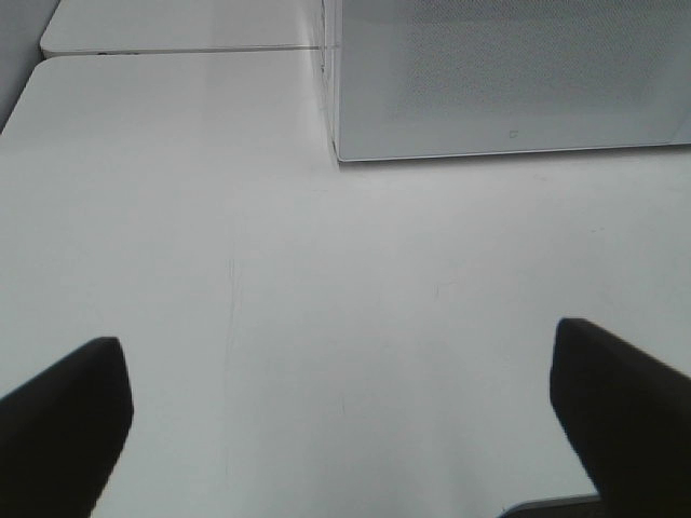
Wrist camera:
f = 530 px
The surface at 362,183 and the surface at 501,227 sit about 13.8 centimeters from each other.
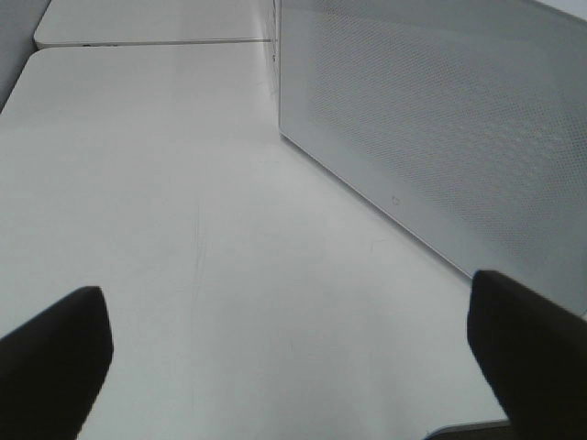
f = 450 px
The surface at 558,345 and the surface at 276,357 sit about 30.1 centimeters from each other.
